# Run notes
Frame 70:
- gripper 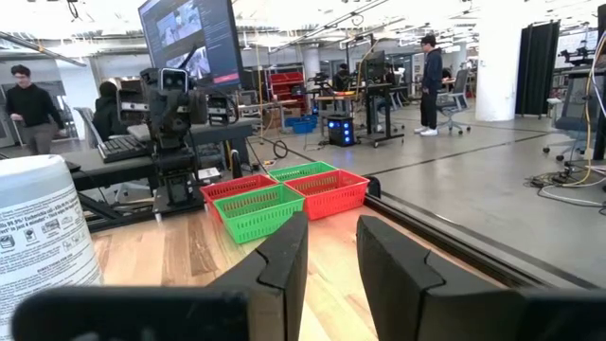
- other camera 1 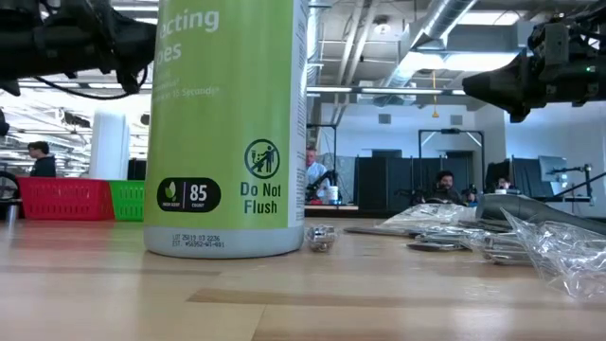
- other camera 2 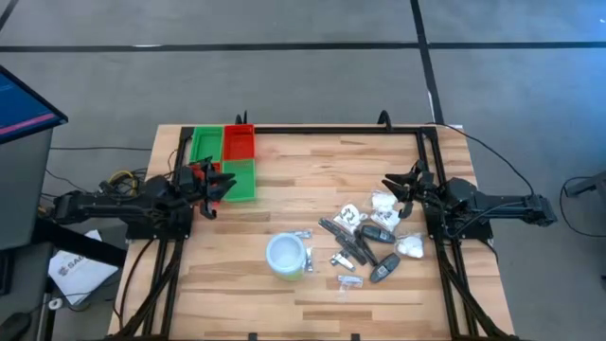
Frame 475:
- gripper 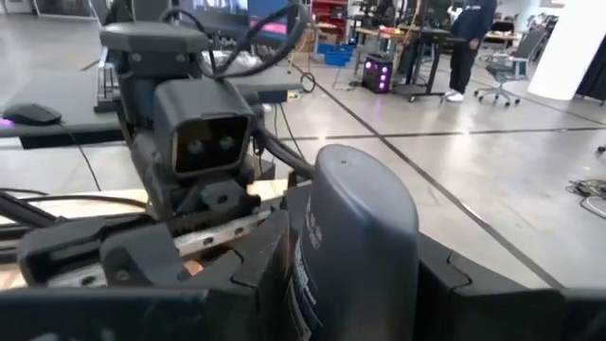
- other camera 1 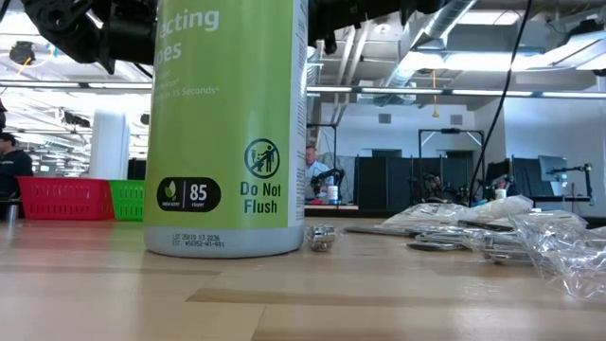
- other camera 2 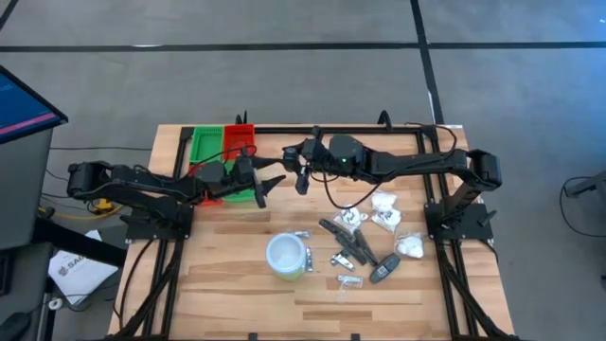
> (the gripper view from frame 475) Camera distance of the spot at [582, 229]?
2.2 m
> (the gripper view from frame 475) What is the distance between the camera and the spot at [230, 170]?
0.2 m
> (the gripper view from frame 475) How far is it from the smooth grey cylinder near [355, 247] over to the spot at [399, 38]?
5.3 m
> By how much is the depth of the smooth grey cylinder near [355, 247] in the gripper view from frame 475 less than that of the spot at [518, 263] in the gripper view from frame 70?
1.8 m
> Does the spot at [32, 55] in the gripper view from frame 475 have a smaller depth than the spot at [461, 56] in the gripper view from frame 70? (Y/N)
Y
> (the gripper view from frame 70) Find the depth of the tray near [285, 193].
0.6 m
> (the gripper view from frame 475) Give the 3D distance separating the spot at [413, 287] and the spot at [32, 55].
5.6 m
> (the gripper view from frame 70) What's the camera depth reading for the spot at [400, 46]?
5.8 m
